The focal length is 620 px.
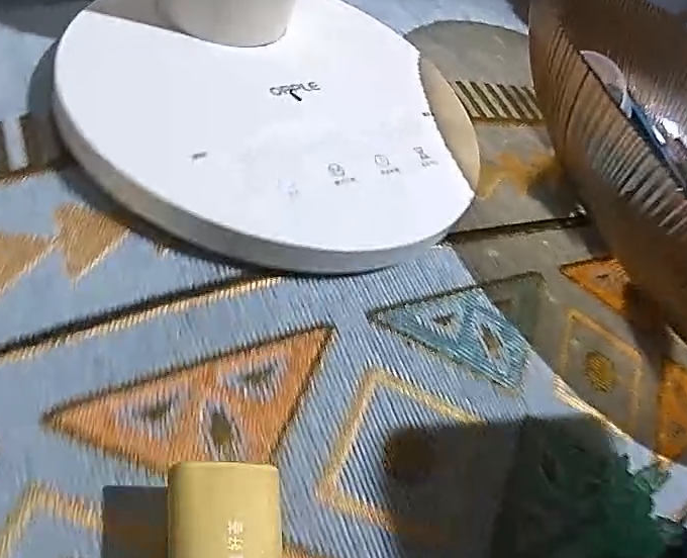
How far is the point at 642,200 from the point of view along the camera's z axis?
0.640ft

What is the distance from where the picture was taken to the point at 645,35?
13.84 inches

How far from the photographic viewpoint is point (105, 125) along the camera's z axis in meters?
0.17

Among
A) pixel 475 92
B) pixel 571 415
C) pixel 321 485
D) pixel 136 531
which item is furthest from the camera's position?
pixel 475 92

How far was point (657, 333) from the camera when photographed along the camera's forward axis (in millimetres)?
256

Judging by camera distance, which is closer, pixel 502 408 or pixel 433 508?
pixel 433 508

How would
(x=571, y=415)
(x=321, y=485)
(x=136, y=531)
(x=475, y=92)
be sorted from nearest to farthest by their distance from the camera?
(x=136, y=531) → (x=321, y=485) → (x=571, y=415) → (x=475, y=92)

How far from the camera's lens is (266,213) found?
17.5 centimetres

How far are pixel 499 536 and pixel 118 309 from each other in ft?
0.41

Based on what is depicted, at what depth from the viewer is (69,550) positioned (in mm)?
120

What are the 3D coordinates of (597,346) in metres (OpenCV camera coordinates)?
(0.101, 0.021, 0.231)

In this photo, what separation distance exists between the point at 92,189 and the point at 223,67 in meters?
0.07

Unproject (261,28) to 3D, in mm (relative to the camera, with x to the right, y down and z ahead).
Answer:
(-26, -94, 217)

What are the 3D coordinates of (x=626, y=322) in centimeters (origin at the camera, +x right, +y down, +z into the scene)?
(12.2, 1.2, 24.8)

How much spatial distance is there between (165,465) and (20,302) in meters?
0.06

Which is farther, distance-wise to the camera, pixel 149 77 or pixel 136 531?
pixel 149 77

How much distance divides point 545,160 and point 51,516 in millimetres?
260

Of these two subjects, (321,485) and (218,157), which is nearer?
(321,485)

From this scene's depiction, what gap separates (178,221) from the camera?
17.0 cm

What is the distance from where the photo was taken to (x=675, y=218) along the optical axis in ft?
0.60

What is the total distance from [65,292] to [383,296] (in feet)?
0.32

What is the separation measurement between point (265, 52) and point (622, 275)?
17.8cm

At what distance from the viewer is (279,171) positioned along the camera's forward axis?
18.7cm
